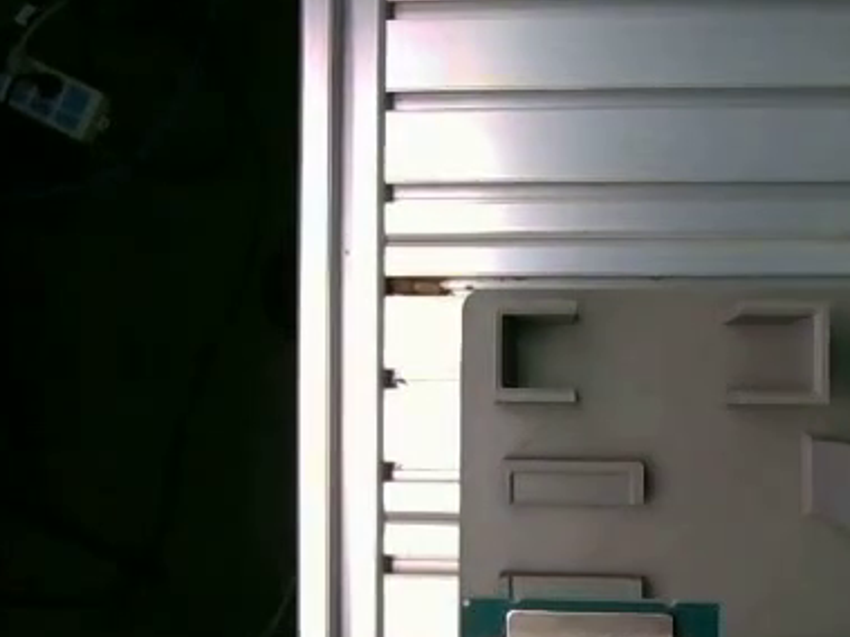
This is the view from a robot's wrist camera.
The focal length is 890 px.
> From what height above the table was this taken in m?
about 0.376 m
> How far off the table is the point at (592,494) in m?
about 0.015 m
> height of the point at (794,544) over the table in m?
about 0.000 m
